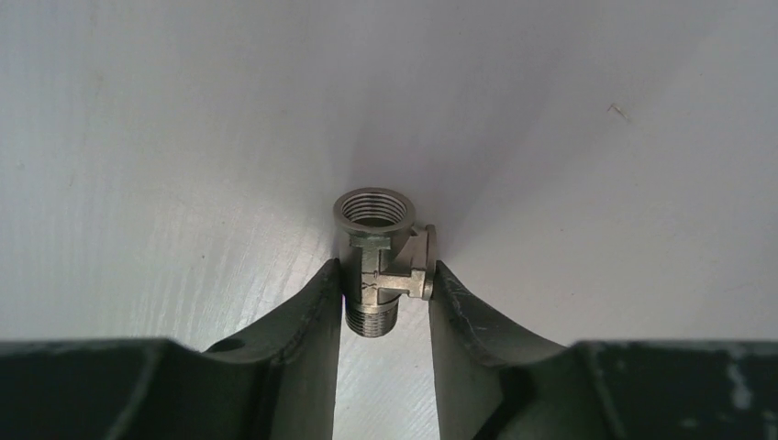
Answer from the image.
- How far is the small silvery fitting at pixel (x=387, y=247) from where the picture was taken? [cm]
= 12.4
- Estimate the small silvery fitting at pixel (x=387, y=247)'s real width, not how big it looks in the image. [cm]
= 3.1
